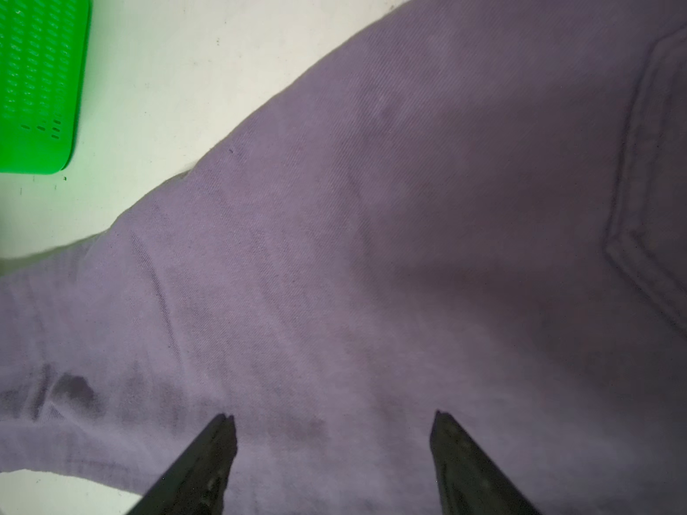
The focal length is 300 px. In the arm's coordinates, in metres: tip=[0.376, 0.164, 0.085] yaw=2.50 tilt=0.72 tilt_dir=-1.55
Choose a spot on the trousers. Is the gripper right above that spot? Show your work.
Trousers: at (368, 229)
Going straight down, the gripper lands at: (394, 377)
Error right in the image ≈ -0.012 m
Error up in the image ≈ 0.073 m
Image right, in the arm's axes = (cos(yaw), sin(yaw)) = (cos(2.50), sin(2.50)) = (-0.801, 0.598)
Image up, in the arm's axes = (-sin(yaw), cos(yaw)) = (-0.598, -0.801)
Move = error right · image right + error up · image up = -0.012 · (-0.801, 0.598) + 0.073 · (-0.598, -0.801) = (-0.034, -0.066) m
New position = tip + move = (0.376, 0.164) + (-0.034, -0.066) = (0.342, 0.098) m
Length of the move = √((-0.034)² + (-0.066)²) = 0.074 m
Lined up (within 0.02 m)? 0.074 ≥ 0.02, so no
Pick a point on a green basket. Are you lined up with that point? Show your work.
Green basket: at (4, 69)
Going straight down, the gripper lands at: (394, 377)
Error right in the image ≈ -0.327 m
Error up in the image ≈ 0.219 m
Image right, in the arm's axes = (cos(yaw), sin(yaw)) = (cos(2.50), sin(2.50)) = (-0.801, 0.598)
Image up, in the arm's axes = (-sin(yaw), cos(yaw)) = (-0.598, -0.801)
Move = error right · image right + error up · image up = -0.327 · (-0.801, 0.598) + 0.219 · (-0.598, -0.801) = (0.131, -0.371) m
New position = tip + move = (0.376, 0.164) + (0.131, -0.371) = (0.507, -0.207) m
Length of the move = √(0.131² + (-0.371)²) = 0.393 m
Lined up (within 0.02 m)? 0.393 ≥ 0.02, so no
